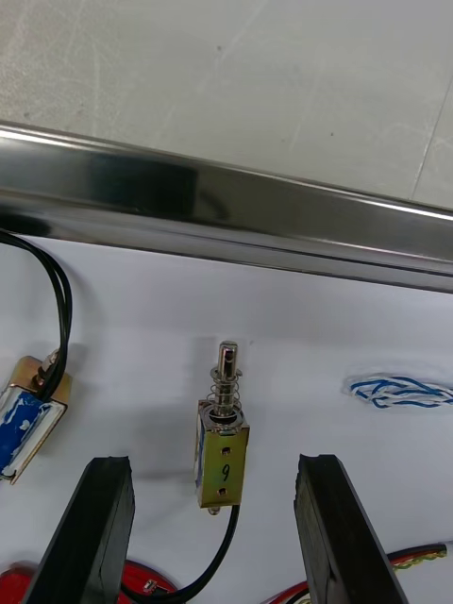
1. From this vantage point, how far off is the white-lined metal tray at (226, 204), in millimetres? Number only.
71
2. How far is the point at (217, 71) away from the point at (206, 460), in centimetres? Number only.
10.5
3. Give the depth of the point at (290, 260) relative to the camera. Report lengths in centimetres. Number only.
10.7
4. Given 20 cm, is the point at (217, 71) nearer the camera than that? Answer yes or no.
Yes.
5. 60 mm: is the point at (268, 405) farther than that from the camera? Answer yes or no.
Yes.
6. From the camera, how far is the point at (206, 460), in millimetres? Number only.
108
